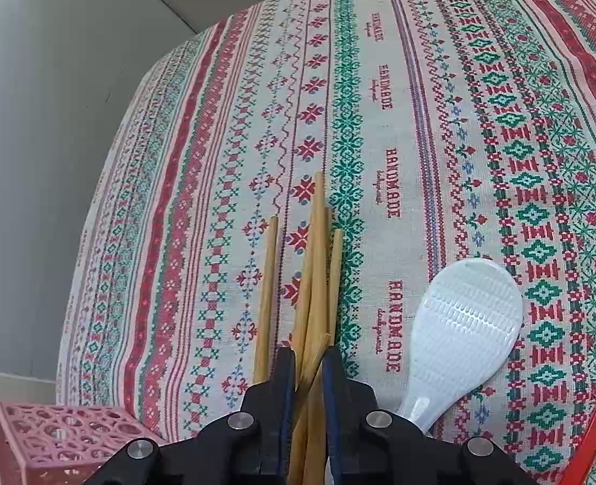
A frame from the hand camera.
Which is the far one, pixel <569, 360> or pixel <494, 167>?
pixel <494, 167>
Which is the far one, pixel <227, 151> or pixel <418, 210>?
pixel <227, 151>
Which is the far one, pixel <224, 6> or pixel <410, 263>?
pixel <224, 6>
What's the distance to pixel <312, 191> from the camera position? Report lengths in inches.
6.9
Estimate, in the real 3D scene, the distance from pixel <410, 263> to pixel <312, 191>. Report lengths in inches.
2.6
need distance pixel <227, 151> to pixel <569, 360>
Report lengths in inches.
8.9
How much is the distance from pixel <494, 167> to pixel <418, 210>? Report lengths in inches.
1.8
